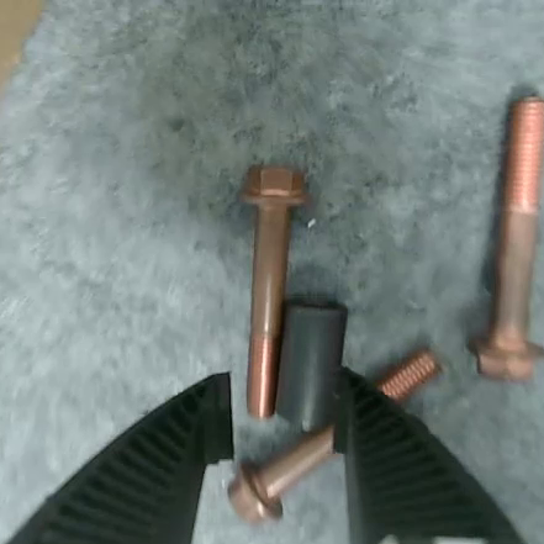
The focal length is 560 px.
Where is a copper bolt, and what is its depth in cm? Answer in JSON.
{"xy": [273, 188], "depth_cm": 14.7}
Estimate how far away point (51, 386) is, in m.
0.18
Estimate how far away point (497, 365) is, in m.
0.15
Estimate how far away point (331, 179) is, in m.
0.16
